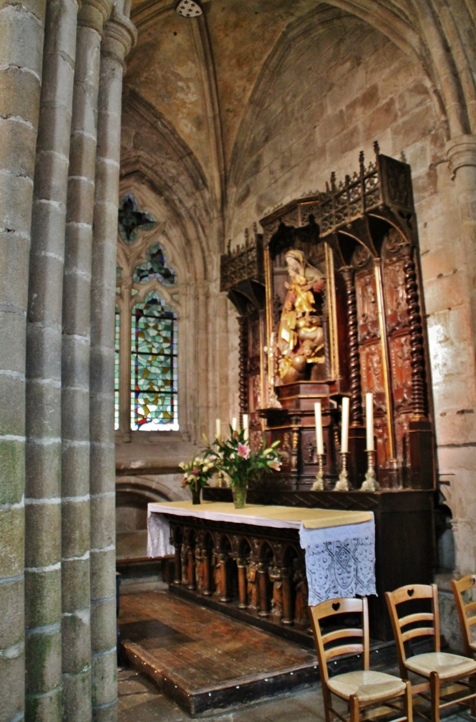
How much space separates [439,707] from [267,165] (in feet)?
26.2

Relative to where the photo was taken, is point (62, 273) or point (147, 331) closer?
point (62, 273)

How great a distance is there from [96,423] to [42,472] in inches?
20.7

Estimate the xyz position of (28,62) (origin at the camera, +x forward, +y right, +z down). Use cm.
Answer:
(313, -104, -148)

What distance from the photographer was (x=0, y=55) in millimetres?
3090

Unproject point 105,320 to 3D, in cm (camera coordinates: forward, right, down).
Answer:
(366, -77, -23)

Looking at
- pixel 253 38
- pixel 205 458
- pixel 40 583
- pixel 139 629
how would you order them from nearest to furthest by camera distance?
pixel 40 583 < pixel 139 629 < pixel 205 458 < pixel 253 38

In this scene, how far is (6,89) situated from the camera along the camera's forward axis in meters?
3.05

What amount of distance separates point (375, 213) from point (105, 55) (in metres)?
3.59

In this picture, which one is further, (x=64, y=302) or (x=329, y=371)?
(x=329, y=371)

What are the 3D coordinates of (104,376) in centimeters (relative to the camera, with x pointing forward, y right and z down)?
(361, -76, 9)

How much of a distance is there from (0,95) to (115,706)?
10.2 feet

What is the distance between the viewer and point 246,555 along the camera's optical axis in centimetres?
626

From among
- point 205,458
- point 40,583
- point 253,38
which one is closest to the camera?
point 40,583

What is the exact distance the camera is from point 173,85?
32.9 feet

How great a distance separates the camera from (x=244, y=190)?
34.0 ft

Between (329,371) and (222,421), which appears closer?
(329,371)

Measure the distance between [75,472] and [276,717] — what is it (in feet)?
7.20

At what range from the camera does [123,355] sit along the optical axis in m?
9.98

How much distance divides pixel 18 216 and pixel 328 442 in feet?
16.6

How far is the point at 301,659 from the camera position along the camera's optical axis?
15.6ft

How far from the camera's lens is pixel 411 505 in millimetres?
5648

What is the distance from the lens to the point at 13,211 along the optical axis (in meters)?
2.96
